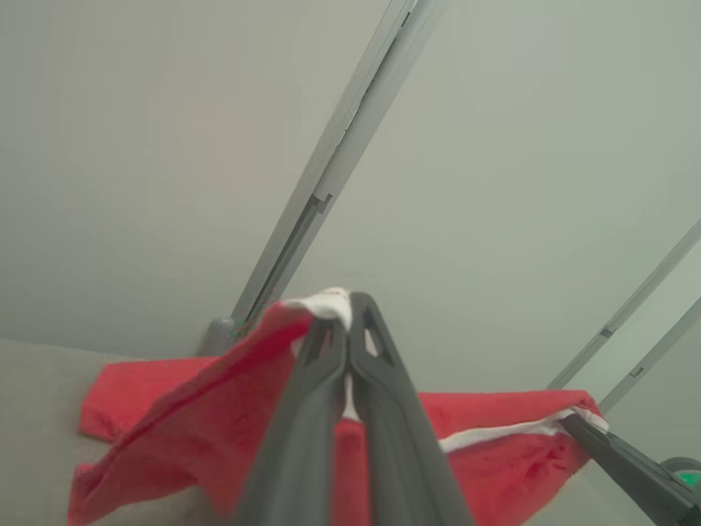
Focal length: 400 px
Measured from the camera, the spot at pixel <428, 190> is 669 millimeters away.
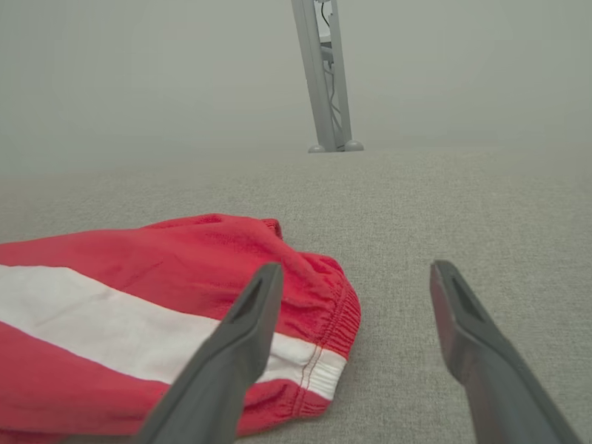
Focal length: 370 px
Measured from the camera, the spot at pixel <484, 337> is 73 millimeters away.
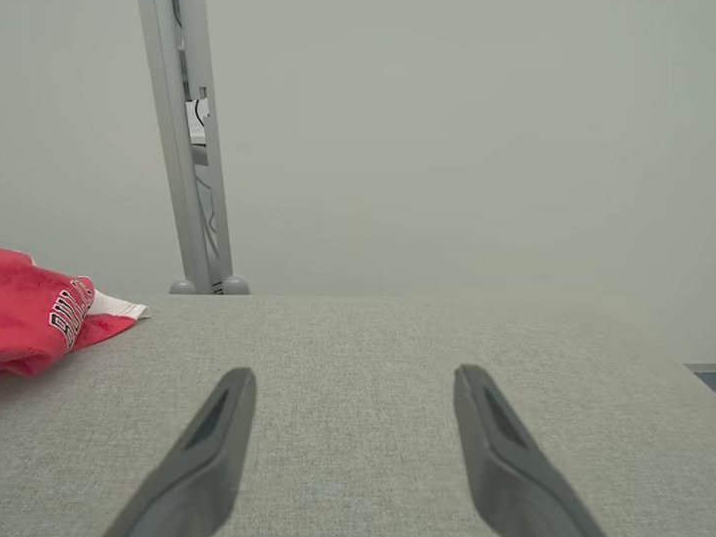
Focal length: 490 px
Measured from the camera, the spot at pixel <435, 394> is 296 millimeters away.
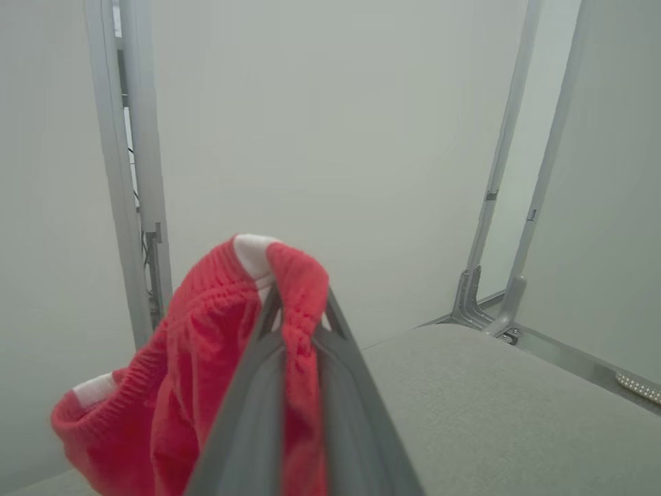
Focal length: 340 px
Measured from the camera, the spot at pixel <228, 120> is 509 millimeters away.
